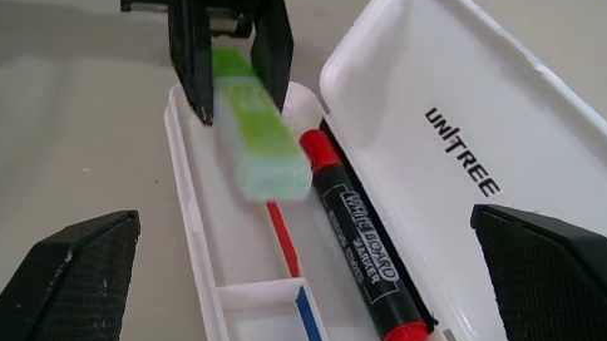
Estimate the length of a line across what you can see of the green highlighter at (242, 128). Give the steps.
Physical size: about 2.6 cm
Edges: (219, 138), (280, 114)
Apparent size = sqrt((280 - 219)^2 + (138 - 114)^2) = 66 px
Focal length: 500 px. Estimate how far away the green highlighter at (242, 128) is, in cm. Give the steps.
Depth = focal length * physical size / apparent size = 500 * 2.6 / 66 = 19.7 cm
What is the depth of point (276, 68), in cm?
23.6
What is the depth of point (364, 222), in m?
0.228
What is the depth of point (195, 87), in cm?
21.1
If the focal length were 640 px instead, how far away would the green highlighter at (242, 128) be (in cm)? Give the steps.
Depth = focal length * physical size / apparent size = 640 * 2.6 / 66 = 25.2 cm
